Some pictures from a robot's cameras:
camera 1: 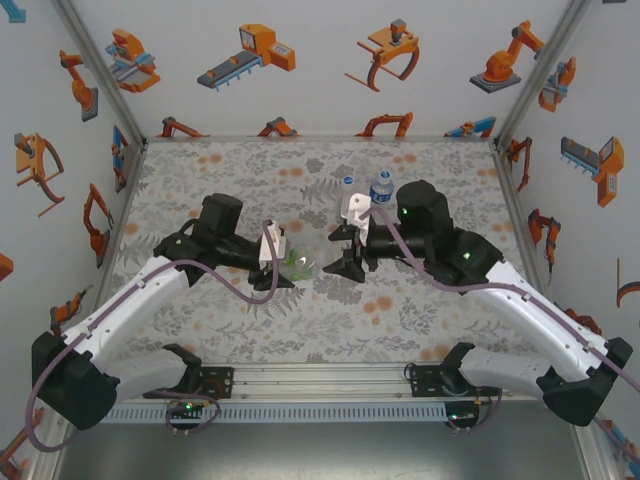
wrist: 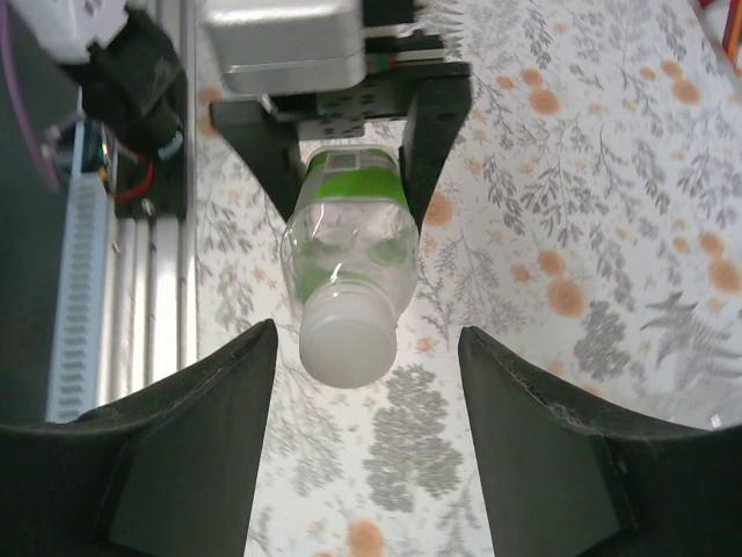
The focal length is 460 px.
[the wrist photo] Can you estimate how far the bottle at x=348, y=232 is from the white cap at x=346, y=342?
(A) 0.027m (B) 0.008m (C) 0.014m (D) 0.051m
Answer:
(D)
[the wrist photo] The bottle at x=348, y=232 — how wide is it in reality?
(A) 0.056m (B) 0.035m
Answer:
(A)
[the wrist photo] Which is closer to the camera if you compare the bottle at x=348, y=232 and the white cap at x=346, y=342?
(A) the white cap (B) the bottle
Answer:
(A)
